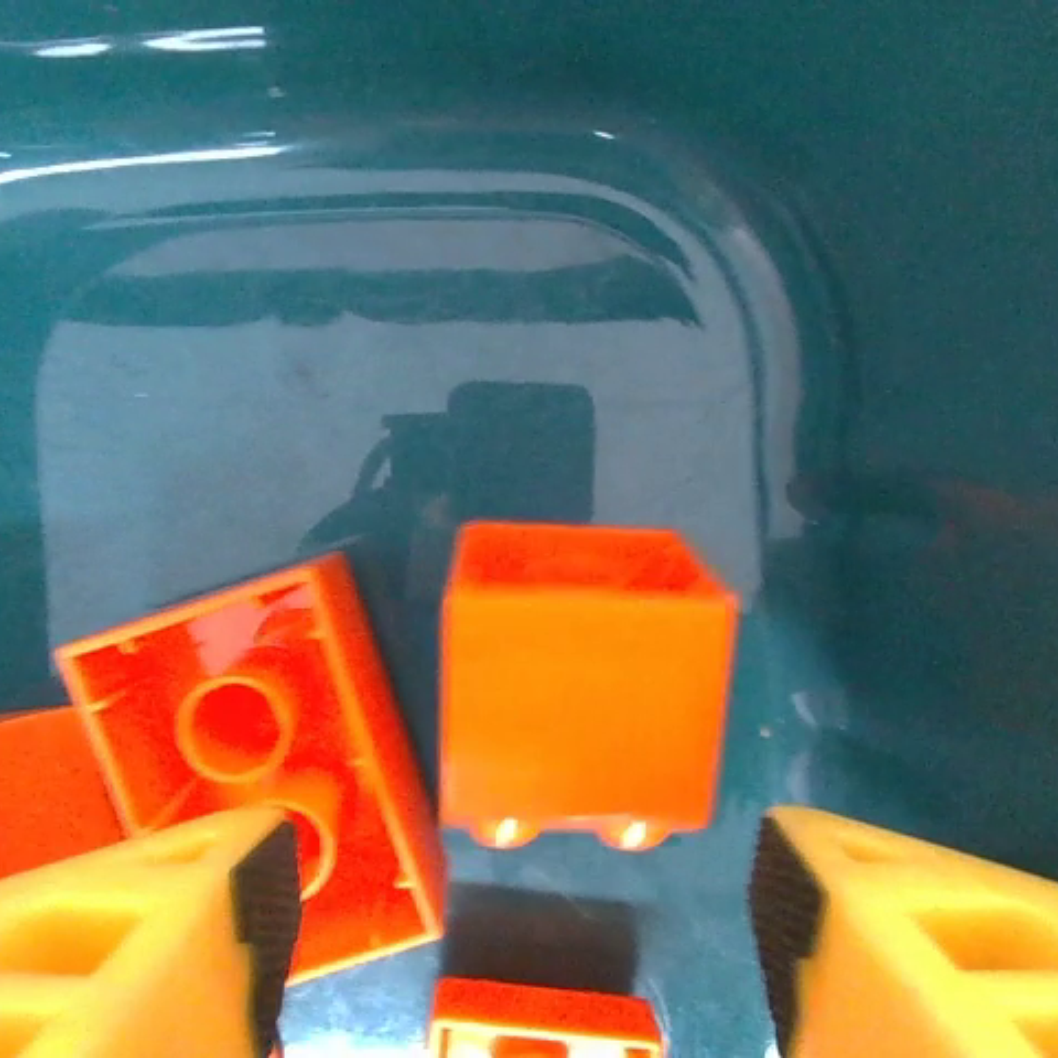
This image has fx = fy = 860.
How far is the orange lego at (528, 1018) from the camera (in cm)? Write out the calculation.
True span ≈ 3.2 cm
Opposite edges: (433, 1018), (655, 1018)
Apparent span = 655 − 433 = 222 px
Distance from the camera = focal length × true span ÷ apparent span = 860 × 3.2 ÷ 222 = 12.4 cm
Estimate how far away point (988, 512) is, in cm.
8.9
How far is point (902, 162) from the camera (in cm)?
8.6
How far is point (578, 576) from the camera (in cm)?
11.0
